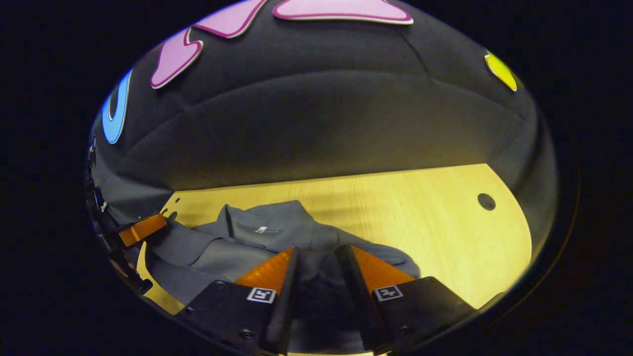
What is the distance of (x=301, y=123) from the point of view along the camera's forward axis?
0.23m

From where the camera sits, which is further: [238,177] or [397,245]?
[238,177]

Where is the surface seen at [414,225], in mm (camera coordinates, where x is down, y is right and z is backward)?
(84, 166, -225)

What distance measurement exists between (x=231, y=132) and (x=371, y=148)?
0.25 metres

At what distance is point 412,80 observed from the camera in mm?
146

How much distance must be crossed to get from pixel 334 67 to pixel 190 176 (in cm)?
45.8

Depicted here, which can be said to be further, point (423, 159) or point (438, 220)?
point (423, 159)

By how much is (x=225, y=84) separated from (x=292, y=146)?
166 millimetres

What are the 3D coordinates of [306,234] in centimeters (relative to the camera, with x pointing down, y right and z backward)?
(9.6, -1.7, -24.3)

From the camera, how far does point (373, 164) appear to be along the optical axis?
1.047ft

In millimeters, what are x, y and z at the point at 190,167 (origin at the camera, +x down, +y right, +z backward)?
(-41, -328, -308)

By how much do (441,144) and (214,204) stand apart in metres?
0.59

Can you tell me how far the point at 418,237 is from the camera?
0.20 meters

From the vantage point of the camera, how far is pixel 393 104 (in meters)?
0.19

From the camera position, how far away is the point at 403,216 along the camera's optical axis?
0.24 metres

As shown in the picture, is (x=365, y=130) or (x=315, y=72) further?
(x=365, y=130)

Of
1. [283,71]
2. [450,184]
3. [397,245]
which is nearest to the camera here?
[283,71]

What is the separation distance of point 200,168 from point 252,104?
0.26m

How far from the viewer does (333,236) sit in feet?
0.76

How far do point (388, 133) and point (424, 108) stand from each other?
8.3 centimetres

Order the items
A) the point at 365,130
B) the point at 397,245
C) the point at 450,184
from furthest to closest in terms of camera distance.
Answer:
the point at 450,184 → the point at 365,130 → the point at 397,245

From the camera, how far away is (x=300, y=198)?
334mm

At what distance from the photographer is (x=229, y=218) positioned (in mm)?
285
